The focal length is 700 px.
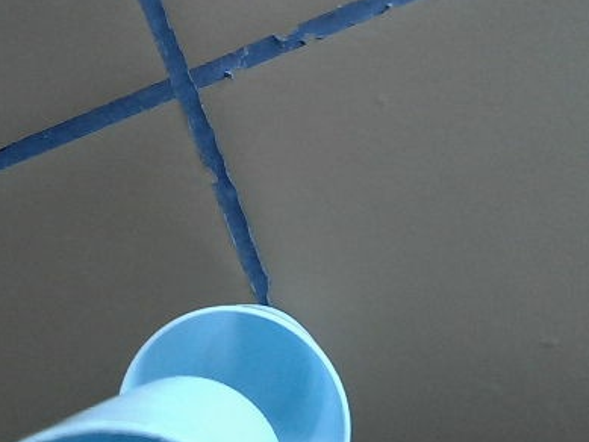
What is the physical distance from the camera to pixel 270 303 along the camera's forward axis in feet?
1.022

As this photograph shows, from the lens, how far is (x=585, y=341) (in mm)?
309

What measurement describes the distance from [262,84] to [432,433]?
0.169 metres

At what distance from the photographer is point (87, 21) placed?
1.027 feet

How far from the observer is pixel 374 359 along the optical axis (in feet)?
1.022

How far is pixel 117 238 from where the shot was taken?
31.4 centimetres

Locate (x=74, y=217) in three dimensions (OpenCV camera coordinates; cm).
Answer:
(-10.0, -0.2, 31.4)

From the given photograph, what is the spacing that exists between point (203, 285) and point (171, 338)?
0.096 ft

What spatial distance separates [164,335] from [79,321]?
1.88 inches

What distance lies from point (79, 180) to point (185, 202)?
50 millimetres

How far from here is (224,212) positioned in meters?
0.313

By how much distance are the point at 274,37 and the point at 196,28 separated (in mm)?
36

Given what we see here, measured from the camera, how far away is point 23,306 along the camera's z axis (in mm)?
315

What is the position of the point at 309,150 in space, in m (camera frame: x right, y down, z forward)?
(0.007, -0.031, 0.311)

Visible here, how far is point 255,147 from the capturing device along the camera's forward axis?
1.024ft

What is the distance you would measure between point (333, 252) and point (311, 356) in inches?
1.81

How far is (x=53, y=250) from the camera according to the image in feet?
1.031

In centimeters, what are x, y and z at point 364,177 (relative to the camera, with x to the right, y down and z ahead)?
(3.0, -1.9, 31.1)
